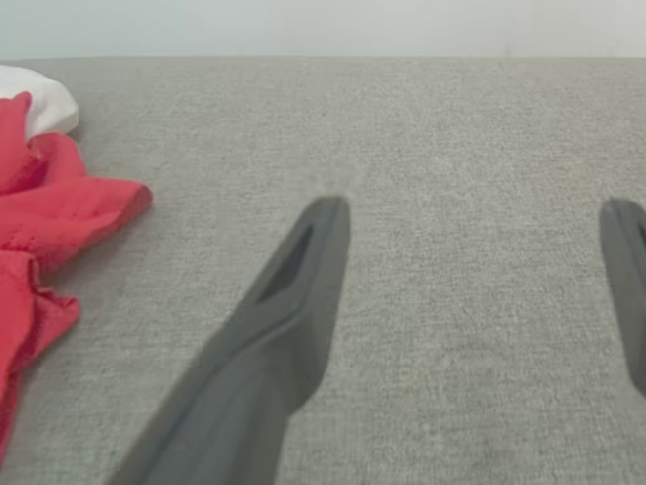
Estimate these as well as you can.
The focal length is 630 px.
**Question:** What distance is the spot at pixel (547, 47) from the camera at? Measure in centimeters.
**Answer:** 53.7 centimeters

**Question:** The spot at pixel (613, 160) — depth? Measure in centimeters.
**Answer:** 25.8 centimeters

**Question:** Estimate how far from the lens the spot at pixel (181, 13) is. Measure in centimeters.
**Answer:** 54.6 centimeters

